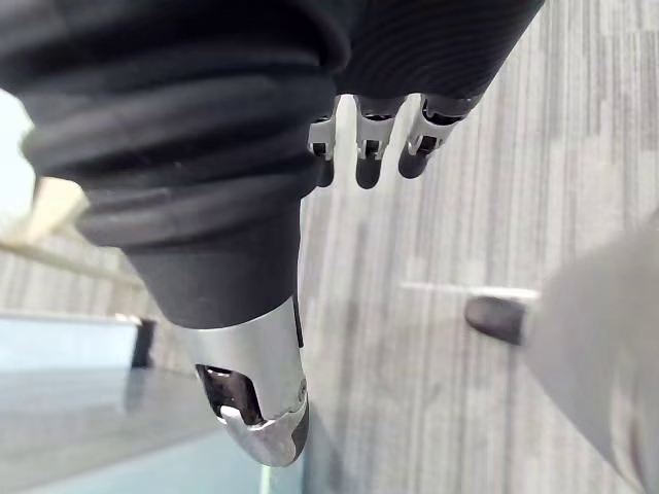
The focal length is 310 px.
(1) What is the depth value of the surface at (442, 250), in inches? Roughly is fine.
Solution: 24 in
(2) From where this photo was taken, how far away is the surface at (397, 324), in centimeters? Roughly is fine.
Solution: 62 cm
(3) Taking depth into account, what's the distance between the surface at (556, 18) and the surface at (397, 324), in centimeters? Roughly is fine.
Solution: 73 cm
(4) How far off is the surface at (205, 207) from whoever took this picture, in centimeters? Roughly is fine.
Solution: 5 cm
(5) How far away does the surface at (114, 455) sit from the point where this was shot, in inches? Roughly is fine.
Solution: 13 in
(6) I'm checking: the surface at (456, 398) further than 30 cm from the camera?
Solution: Yes
